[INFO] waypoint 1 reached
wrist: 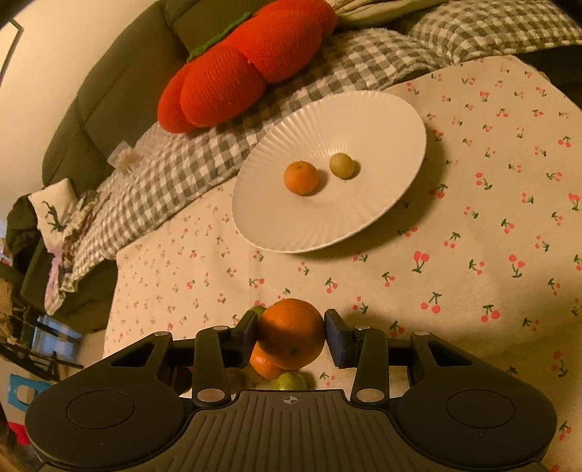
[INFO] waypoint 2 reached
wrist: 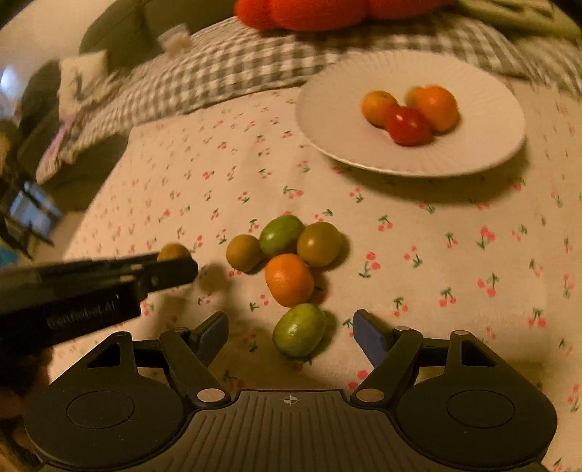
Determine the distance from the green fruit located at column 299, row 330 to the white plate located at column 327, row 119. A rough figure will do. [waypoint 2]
184 millimeters

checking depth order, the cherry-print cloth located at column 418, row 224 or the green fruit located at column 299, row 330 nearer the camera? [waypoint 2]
the green fruit

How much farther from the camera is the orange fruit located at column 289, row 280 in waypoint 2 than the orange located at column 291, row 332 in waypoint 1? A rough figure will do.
39 millimeters

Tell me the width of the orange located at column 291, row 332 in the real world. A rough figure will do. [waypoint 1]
33 millimeters

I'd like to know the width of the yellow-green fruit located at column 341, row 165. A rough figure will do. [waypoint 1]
29 millimeters

